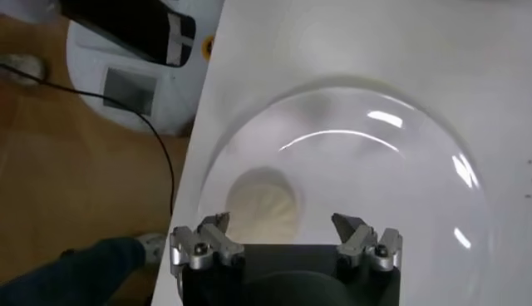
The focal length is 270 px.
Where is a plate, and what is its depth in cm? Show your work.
Location: (371, 164)
Edge pixels: (237, 132), (488, 239)
Span in the image = sqrt((488 - 237)**2 + (239 - 132)**2) = 273 px
True span ~ 31.1 cm
Distance from the camera = focal length * true span / span in the image = 270 * 31.1 / 273 = 30.8 cm
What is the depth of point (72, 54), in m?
0.890
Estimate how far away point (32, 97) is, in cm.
114.2
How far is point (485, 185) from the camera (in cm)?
31.6
